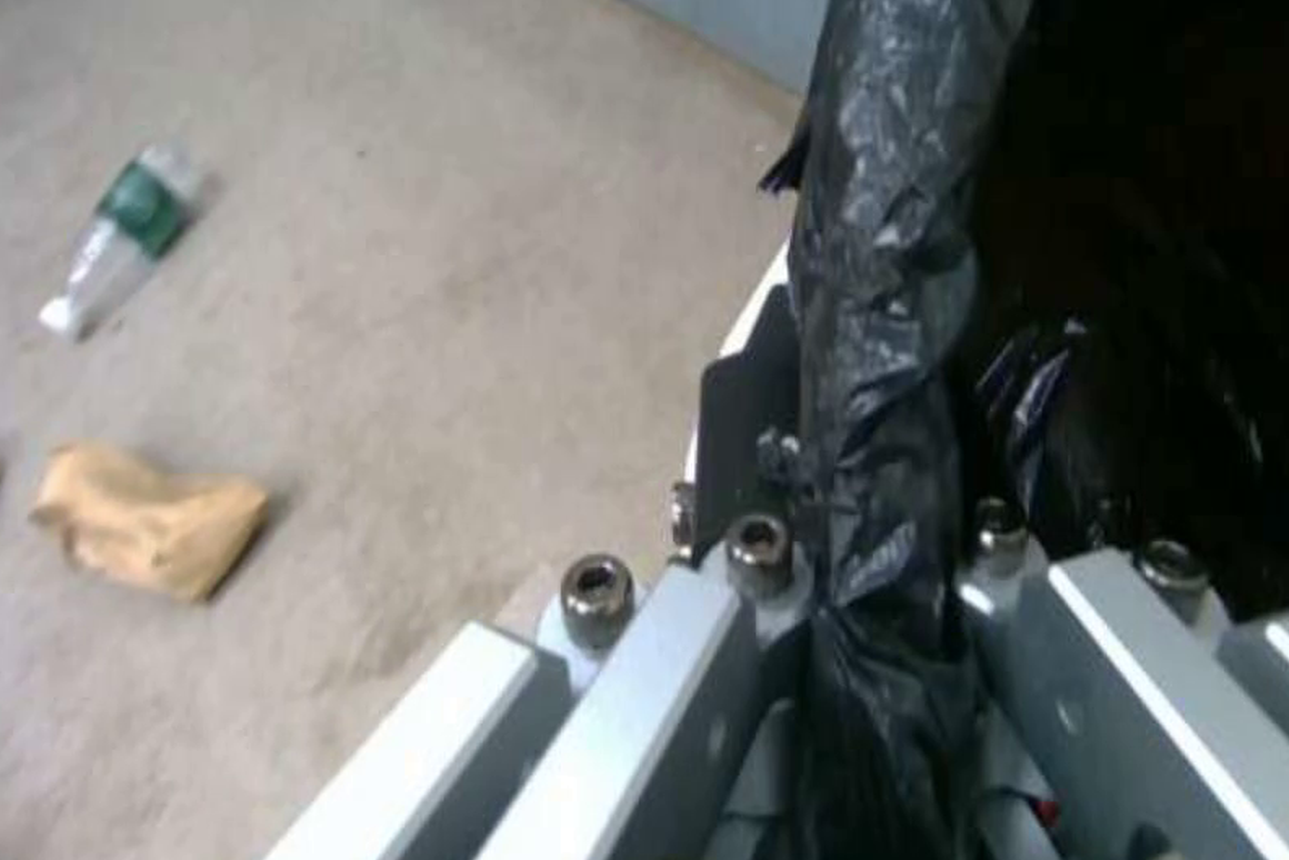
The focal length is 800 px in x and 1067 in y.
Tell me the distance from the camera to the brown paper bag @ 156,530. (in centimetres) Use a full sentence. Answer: Seen from the camera, the brown paper bag @ 156,530 lies at a depth of 56.6 cm.
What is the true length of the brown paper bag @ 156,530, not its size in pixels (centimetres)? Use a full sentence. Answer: The longest measurement of the brown paper bag @ 156,530 is around 16.7 cm.
